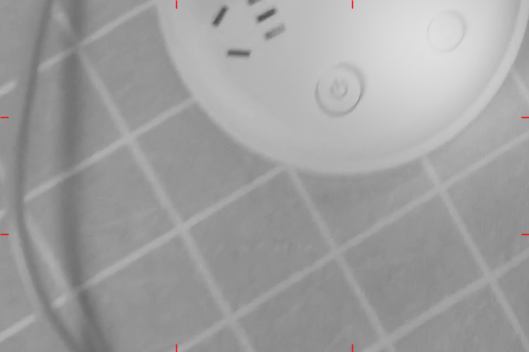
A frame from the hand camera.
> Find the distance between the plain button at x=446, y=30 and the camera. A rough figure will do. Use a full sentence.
From where the picture was taken, the plain button at x=446, y=30 is about 213 millimetres away.
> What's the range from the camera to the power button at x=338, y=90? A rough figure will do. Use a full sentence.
The depth of the power button at x=338, y=90 is 210 millimetres.
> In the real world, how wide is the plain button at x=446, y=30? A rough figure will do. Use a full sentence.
For the plain button at x=446, y=30, the width is 13 millimetres.
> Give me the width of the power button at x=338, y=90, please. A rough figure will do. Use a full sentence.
The breadth of the power button at x=338, y=90 is about 16 millimetres.
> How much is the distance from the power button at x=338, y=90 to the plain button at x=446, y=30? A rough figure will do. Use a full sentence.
A string stretched from the power button at x=338, y=90 to the plain button at x=446, y=30 would measure 43 millimetres.
